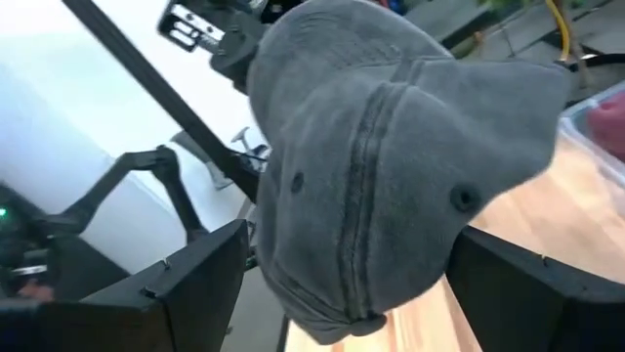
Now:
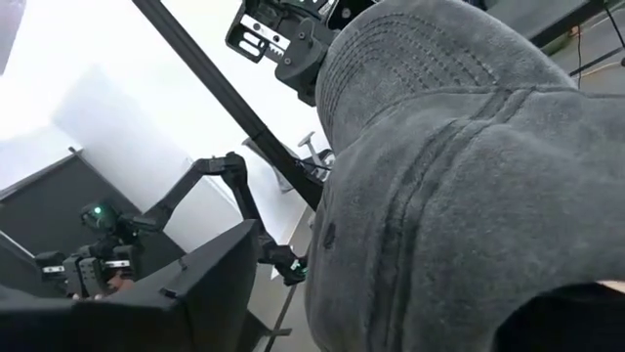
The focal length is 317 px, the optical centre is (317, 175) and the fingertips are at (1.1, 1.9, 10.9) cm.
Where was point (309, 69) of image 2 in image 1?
[243, 60]
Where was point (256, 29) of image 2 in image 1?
[189, 20]
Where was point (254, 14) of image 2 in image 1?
[186, 4]
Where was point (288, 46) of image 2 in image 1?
[222, 37]
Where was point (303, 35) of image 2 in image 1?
[236, 28]
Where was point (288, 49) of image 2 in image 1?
[222, 40]
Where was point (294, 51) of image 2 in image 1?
[228, 42]
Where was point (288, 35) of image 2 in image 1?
[222, 27]
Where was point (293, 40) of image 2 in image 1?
[227, 32]
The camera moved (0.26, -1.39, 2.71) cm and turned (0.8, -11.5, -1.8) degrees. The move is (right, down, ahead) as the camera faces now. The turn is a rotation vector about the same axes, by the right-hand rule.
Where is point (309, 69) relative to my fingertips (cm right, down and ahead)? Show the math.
In image 1: (243, 60)
Lens distortion: small
Corrected for the turn = (243, 60) rotated by (-0.8, 11.5, 1.8) degrees = (312, 67)
Disparity in x = 312 − 309 = 3 px, too small to triangulate
Depth ≈ 24.7 cm
Right of the camera = (x − centre x) × depth ÷ focal length = (309 − 317) × 24.7 ÷ 317 = -0.6 cm
Down from the camera = (y − centre y) × depth ÷ focal length = (69 − 175) × 24.7 ÷ 317 = -8.3 cm
From the fingertips = (right, down, depth) − fingertips = (-0.6, -8.3, 24.7) − (1.1, 1.9, 10.9) = (-1.7, -10.2, 13.8) cm
Between the fingers? no
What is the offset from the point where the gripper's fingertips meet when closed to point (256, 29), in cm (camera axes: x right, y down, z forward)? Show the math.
In image 1: (189, 20)
Lens distortion: small
Corrected for the turn = (189, 20) rotated by (-0.8, 11.5, 1.8) degrees = (263, 31)
Disparity in x = 263 − 256 = 7 px, too small to triangulate
Depth ≈ 29.1 cm
Right of the camera = (x − centre x) × depth ÷ focal length = (256 − 317) × 29.1 ÷ 317 = -5.6 cm
Down from the camera = (y − centre y) × depth ÷ focal length = (29 − 175) × 29.1 ÷ 317 = -13.4 cm
From the fingertips = (right, down, depth) − fingertips = (-5.6, -13.4, 29.1) − (1.1, 1.9, 10.9) = (-6.7, -15.3, 18.2) cm
Between the fingers? no
